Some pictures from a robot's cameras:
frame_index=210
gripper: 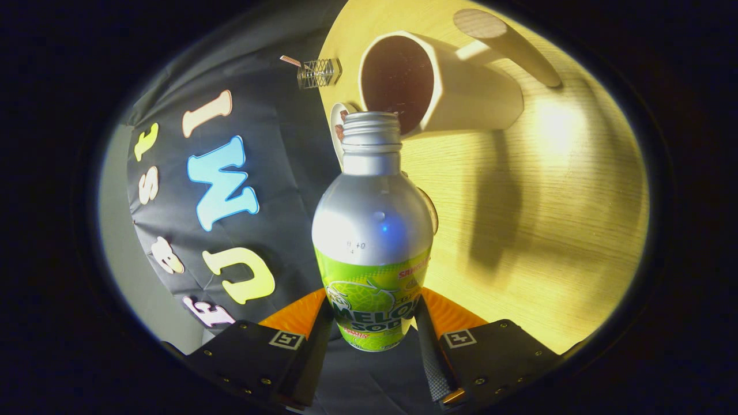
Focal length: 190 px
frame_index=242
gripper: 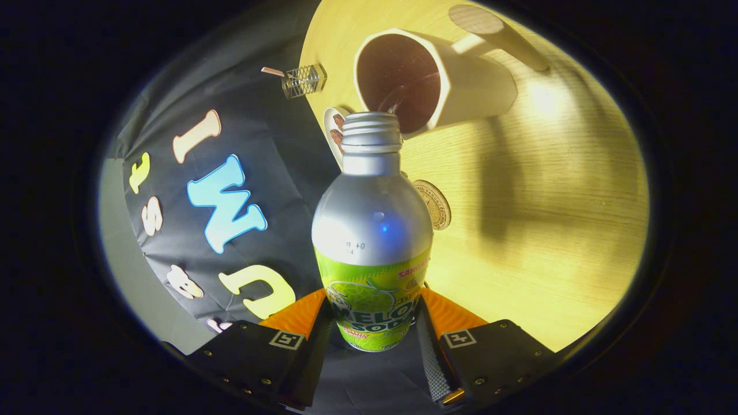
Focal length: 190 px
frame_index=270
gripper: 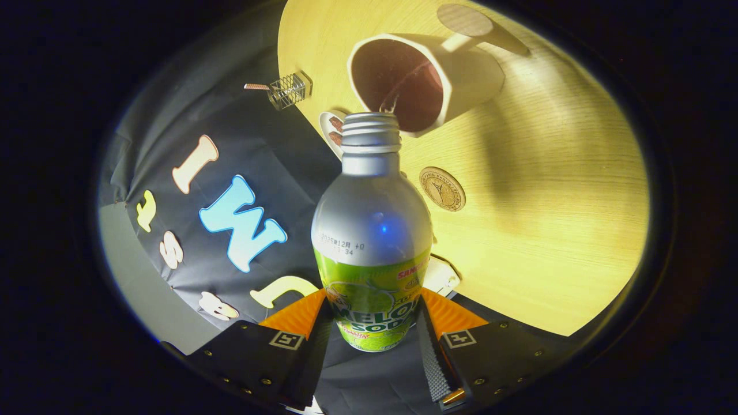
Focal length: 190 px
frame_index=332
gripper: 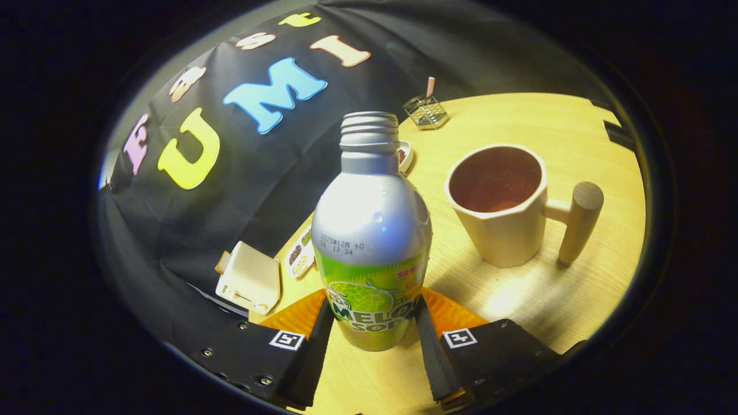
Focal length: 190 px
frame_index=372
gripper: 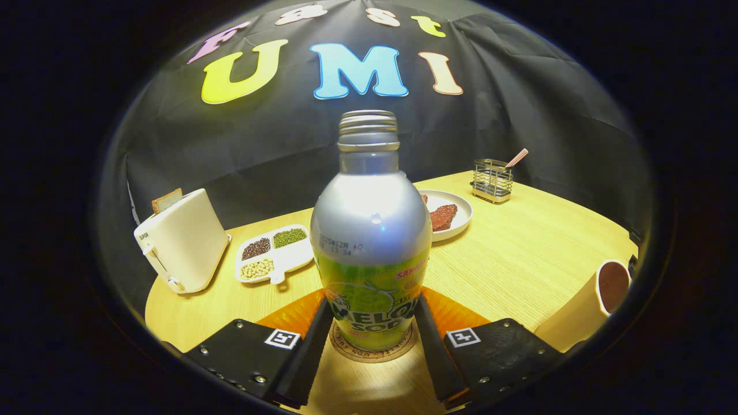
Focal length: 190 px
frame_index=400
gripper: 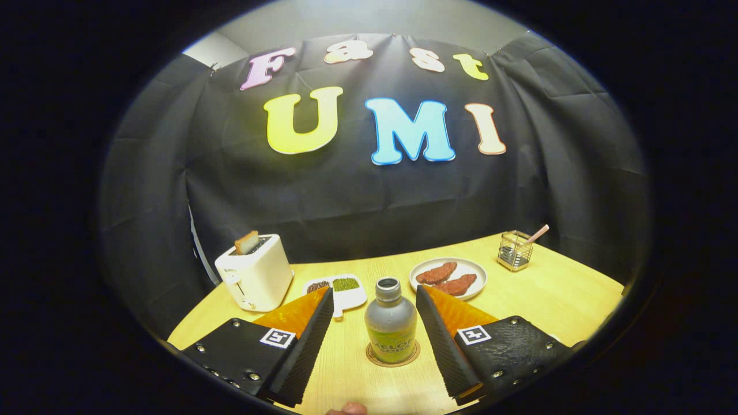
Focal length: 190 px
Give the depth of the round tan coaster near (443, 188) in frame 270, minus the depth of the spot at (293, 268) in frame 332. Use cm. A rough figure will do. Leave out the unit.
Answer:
-8
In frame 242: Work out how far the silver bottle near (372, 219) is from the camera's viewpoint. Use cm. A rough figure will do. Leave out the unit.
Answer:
7
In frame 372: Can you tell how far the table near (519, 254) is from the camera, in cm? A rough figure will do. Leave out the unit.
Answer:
21
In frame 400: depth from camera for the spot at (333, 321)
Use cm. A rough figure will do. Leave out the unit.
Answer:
31
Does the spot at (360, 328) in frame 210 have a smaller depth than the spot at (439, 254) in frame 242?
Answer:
yes
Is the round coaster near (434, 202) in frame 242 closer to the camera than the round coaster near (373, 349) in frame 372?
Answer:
no
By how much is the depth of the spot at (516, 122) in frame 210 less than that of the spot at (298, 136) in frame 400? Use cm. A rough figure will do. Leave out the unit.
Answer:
44
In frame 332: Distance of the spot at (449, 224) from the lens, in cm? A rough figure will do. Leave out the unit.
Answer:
24
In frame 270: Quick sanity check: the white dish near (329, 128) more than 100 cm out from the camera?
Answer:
no
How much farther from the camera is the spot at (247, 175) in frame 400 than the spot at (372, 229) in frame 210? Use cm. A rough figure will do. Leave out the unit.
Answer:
48
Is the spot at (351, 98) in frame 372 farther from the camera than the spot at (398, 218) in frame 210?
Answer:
yes
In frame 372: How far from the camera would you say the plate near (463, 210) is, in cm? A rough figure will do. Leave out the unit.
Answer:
33
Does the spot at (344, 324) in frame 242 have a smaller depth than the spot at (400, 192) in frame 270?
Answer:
no
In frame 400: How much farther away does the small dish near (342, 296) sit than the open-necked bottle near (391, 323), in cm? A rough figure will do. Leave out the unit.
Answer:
25
